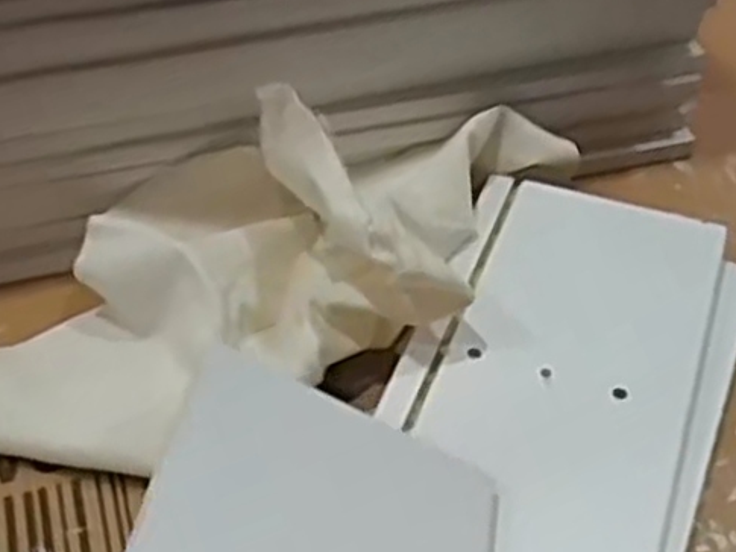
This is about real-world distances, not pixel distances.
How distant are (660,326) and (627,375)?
3.5 centimetres

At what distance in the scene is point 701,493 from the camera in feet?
1.427

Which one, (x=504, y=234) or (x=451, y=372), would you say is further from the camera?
(x=504, y=234)

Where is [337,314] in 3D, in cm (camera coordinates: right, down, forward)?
(-1.3, 1.7, 46.5)

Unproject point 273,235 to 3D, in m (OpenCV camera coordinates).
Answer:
(-0.046, -0.020, 0.523)

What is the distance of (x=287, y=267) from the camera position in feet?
1.718

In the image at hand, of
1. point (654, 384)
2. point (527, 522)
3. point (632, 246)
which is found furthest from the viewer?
point (632, 246)

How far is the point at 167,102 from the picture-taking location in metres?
0.523

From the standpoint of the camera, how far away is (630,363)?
46.1cm

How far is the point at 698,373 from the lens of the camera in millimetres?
462

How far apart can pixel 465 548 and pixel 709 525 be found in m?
0.111

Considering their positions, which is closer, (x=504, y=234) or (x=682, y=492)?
(x=682, y=492)

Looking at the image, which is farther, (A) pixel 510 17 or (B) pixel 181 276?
(A) pixel 510 17

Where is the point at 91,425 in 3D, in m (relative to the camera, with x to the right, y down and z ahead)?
(-0.115, 0.062, 0.448)

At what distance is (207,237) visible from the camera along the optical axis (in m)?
0.494

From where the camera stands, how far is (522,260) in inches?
19.96

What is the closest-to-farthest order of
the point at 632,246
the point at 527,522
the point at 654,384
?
the point at 527,522 < the point at 654,384 < the point at 632,246

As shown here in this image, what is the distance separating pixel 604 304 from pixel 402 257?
0.111m

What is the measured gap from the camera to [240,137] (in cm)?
53.1

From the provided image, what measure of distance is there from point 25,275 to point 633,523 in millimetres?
318

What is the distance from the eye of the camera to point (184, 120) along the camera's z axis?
526 mm

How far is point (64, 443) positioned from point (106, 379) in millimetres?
38

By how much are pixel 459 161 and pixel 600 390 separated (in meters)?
0.133
